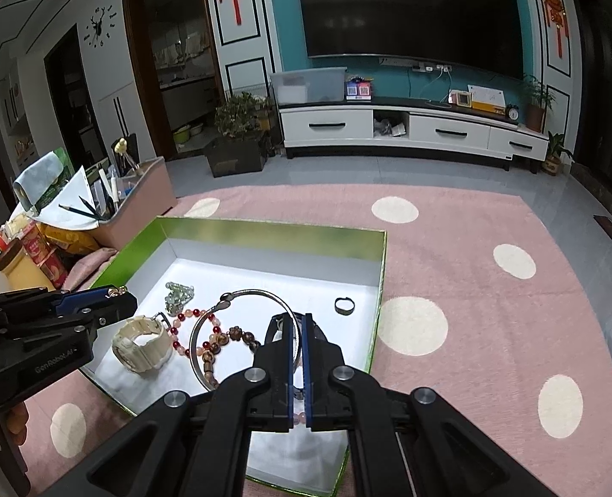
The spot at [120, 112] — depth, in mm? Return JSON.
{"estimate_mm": 1934}
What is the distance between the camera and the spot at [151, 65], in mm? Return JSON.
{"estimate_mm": 1801}
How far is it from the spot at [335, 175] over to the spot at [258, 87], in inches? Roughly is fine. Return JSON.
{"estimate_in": 39}
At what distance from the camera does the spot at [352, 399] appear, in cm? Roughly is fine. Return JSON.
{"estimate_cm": 7}
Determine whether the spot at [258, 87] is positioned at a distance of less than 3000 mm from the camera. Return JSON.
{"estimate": true}
